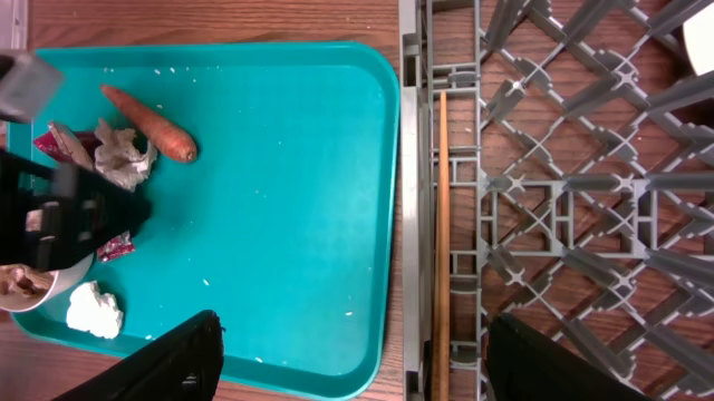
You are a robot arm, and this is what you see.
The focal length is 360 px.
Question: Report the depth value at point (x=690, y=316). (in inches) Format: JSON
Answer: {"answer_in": 10.0}

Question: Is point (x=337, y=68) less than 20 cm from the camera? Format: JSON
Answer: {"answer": false}

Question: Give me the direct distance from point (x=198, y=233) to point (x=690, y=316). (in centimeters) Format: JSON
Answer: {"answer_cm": 40.2}

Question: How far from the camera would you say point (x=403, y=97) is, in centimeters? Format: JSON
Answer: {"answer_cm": 19.9}

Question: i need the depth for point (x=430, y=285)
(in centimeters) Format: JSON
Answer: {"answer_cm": 24.0}

